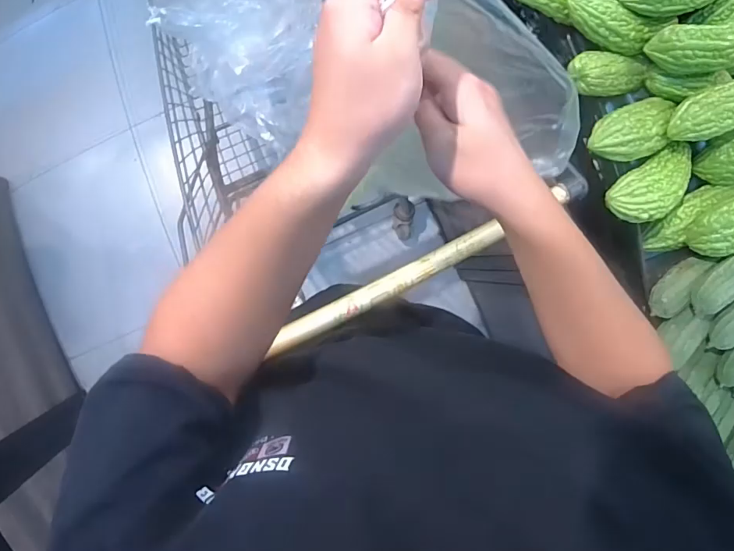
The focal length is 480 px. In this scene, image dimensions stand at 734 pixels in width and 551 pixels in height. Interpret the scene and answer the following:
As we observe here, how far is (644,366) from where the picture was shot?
32.3 centimetres

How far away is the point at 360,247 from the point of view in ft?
4.560

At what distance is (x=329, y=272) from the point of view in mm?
1393

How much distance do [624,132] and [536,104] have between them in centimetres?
29.3

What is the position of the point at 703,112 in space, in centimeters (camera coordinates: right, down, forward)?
(44.2, -20.2, 48.8)

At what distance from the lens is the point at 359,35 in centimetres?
22.4

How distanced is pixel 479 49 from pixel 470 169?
0.317ft

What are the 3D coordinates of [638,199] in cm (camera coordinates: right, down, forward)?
(34.7, -9.0, 53.7)

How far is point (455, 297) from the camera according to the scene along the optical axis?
144.0 cm

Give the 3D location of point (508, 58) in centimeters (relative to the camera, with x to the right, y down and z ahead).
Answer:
(9.7, -14.8, 29.4)

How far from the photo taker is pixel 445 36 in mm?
333

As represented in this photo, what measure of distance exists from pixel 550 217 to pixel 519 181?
0.034 metres

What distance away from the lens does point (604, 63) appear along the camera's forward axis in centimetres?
51.5

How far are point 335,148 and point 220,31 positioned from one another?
62.2 cm

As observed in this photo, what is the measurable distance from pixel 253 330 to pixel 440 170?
166mm

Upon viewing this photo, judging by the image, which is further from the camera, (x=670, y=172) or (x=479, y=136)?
(x=670, y=172)

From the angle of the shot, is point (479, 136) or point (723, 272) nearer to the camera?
point (479, 136)

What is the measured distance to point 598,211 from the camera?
69.5 cm

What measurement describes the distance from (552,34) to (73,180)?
1.331 meters

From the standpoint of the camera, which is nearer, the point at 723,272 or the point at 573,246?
the point at 573,246

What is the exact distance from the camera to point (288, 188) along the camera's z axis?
0.264 m
